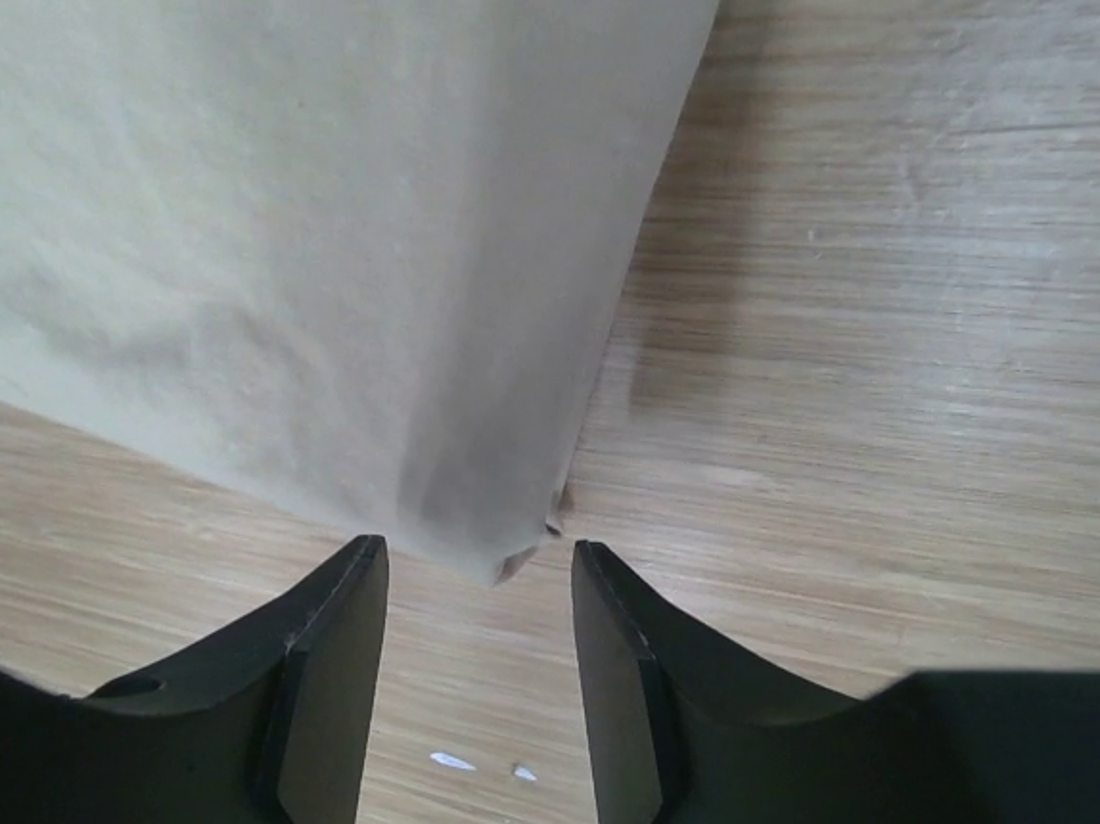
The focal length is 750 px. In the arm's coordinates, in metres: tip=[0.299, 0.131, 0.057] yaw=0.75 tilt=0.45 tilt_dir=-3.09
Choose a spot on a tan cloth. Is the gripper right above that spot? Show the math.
Tan cloth: at (297, 248)
Where the gripper would land: (534, 450)
Offset right in the picture ≈ -0.057 m
Offset up in the picture ≈ 0.043 m
Picture right, in the arm's axes = (cos(yaw), sin(yaw)) = (cos(0.75), sin(0.75)) = (0.732, 0.682)
Picture up, in the arm's axes = (-sin(yaw), cos(yaw)) = (-0.682, 0.732)
Move = offset right × picture right + offset up × picture up = -0.057 × (0.732, 0.682) + 0.043 × (-0.682, 0.732) = (-0.071, -0.007) m
New position = tip + move = (0.299, 0.131) + (-0.071, -0.007) = (0.228, 0.124) m
Length of the move = √((-0.071)² + (-0.007)²) = 0.071 m
Lined up (within 0.02 m)? 0.071 ≥ 0.02, so no
